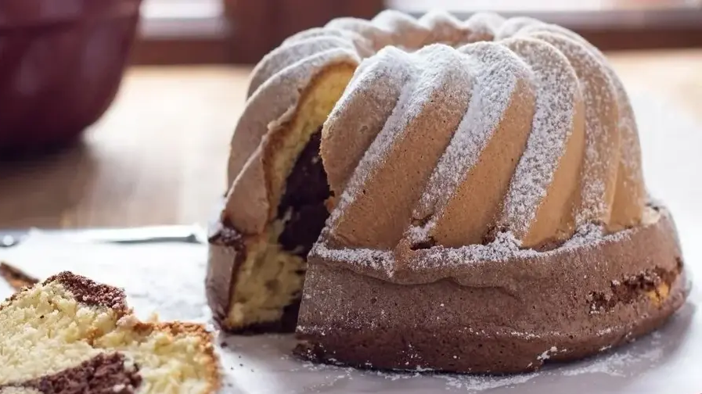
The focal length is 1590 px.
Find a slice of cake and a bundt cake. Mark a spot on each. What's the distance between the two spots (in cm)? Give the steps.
Slice of cake: pixel (82, 378), depth ≈ 67.7 cm
Bundt cake: pixel (439, 198), depth ≈ 71.8 cm
Offset in the image plane ≈ 17.6 cm
Depth offset = 71.8 − 67.7 = 4.1 cm
Distance = √(offset in the image plane² + depth offset²) = √(17.6² + 4.1²) = 18.1 cm
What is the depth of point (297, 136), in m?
0.787
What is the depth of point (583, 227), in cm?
73.7
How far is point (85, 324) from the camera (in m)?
0.705
